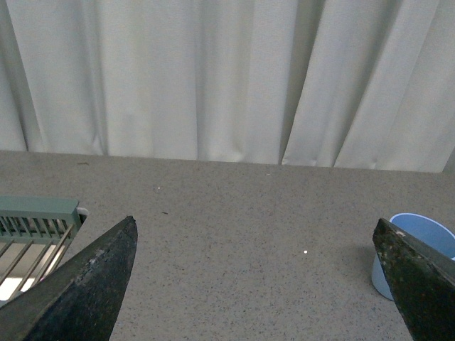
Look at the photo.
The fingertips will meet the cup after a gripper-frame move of 0.26 metres to the right, 0.18 metres down and 0.21 metres forward.
